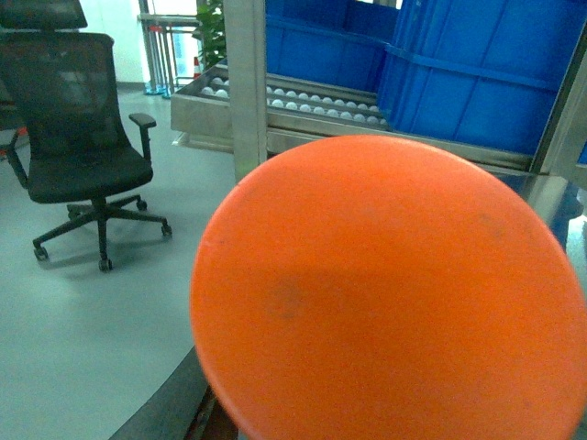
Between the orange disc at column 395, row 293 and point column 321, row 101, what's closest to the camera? orange disc at column 395, row 293
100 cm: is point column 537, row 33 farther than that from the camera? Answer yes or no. No
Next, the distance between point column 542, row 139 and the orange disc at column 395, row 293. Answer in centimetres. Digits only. 86.6
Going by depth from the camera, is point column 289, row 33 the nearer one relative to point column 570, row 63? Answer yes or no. No
